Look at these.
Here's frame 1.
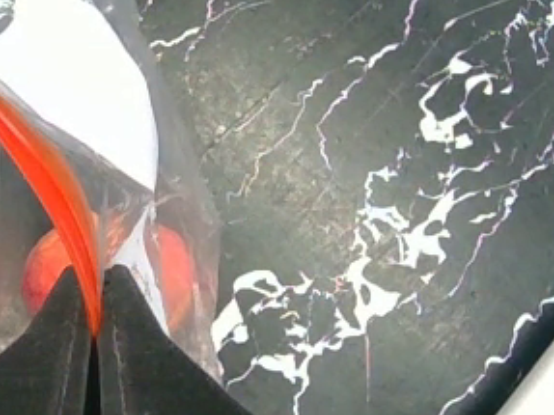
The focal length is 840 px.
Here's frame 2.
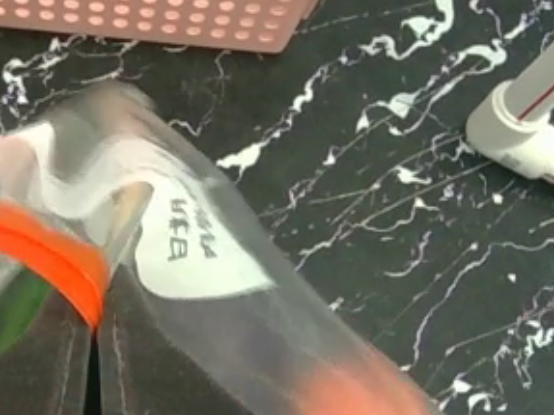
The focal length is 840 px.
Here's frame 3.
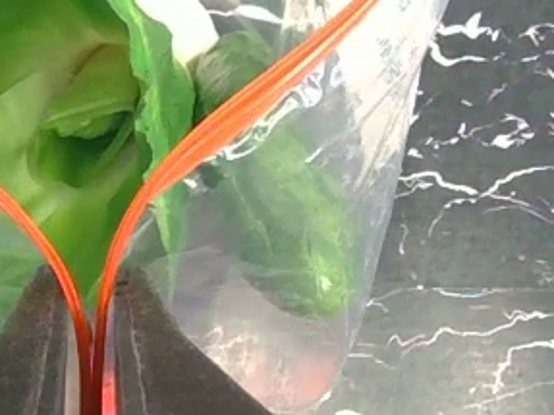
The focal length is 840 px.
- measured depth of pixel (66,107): 16.5 centimeters.
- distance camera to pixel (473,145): 40.8 centimeters.
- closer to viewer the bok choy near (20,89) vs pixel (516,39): The bok choy near (20,89).
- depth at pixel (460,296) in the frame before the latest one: 51.0 centimeters.
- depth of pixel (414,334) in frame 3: 38.4 centimeters.
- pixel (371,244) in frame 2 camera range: 50.8 centimeters.
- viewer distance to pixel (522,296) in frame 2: 51.9 centimeters.
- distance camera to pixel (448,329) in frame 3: 38.8 centimeters.
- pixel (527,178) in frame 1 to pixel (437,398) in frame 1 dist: 10.8 centimeters.
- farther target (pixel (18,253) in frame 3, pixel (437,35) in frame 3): Pixel (437,35) in frame 3.
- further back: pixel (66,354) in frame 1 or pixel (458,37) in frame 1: Pixel (458,37) in frame 1.
